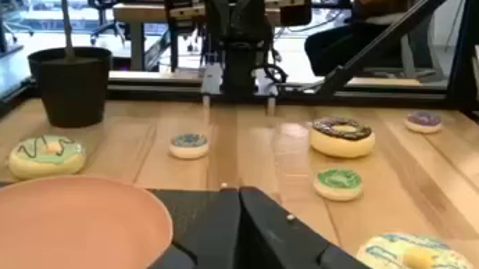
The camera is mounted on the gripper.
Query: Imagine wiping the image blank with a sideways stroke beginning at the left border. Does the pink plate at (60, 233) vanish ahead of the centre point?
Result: Yes.
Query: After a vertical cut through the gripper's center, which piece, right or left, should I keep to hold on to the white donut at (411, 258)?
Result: Right.
